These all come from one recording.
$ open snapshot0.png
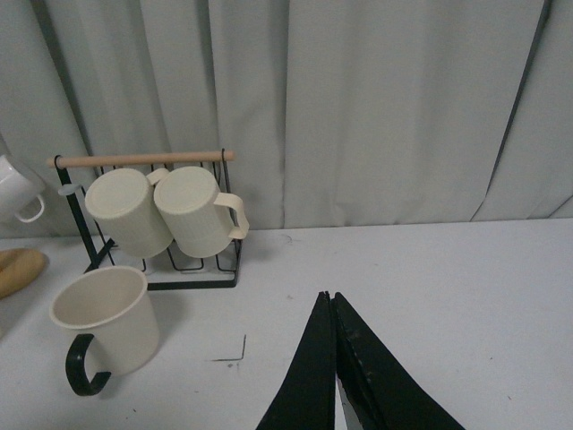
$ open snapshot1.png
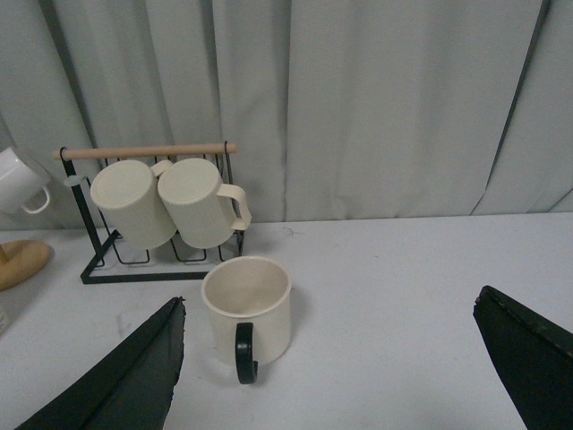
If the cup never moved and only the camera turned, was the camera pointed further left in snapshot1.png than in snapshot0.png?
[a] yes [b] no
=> [a] yes
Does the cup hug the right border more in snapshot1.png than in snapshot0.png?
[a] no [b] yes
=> [b] yes
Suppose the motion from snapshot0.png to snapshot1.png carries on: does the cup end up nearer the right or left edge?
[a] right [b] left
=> [a] right
